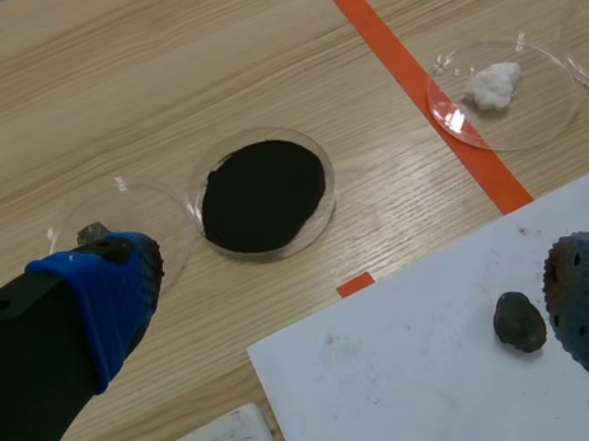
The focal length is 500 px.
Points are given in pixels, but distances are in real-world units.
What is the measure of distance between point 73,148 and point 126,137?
38 mm

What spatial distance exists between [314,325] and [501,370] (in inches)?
3.69

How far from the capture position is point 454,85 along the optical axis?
324 mm

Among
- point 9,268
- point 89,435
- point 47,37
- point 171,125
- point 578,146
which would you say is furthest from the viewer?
point 47,37

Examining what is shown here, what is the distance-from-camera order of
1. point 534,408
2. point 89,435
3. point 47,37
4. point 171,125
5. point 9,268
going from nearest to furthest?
point 534,408, point 89,435, point 9,268, point 171,125, point 47,37

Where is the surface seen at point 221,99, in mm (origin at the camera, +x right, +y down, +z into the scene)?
(-49, -82, 350)

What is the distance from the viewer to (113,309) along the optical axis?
0.318 ft

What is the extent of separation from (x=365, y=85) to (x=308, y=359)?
0.610ft

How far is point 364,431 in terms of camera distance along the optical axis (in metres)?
0.226

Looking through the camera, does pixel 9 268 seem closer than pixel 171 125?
Yes

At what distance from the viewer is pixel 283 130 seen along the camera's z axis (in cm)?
32.7

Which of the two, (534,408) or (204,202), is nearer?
(534,408)

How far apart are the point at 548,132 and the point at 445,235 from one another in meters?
0.094

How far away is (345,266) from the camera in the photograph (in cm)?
27.2

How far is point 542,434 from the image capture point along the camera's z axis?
21.3 cm

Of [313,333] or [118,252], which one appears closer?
[118,252]

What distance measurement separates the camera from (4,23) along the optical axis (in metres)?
0.435

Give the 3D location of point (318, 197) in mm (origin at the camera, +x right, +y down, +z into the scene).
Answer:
(14, -13, 293)

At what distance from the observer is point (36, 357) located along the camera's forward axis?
7.9 cm

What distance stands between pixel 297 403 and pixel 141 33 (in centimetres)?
30.8

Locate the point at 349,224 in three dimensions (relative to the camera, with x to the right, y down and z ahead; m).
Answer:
(0.031, 0.002, 0.285)

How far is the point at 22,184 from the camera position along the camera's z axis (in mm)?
341

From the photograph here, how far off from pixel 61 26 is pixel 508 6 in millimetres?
343
